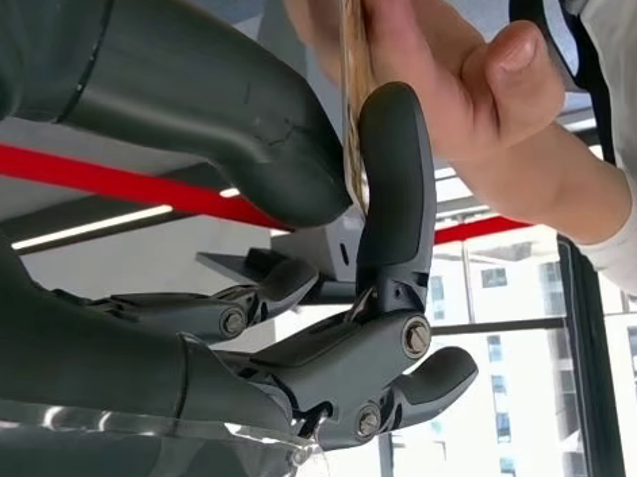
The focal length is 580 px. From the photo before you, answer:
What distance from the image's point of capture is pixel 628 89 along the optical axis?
0.742 metres

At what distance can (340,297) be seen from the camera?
3.901 feet

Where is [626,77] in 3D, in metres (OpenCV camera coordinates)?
(0.416, -0.217, 0.743)

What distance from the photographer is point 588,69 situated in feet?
3.163

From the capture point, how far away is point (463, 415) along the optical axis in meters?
3.690

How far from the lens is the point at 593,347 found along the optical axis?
123.55 inches

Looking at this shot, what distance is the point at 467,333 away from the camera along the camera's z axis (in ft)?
12.293

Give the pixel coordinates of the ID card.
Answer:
(348, 50)

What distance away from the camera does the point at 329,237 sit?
4.015 feet

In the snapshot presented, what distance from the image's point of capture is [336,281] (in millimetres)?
1194
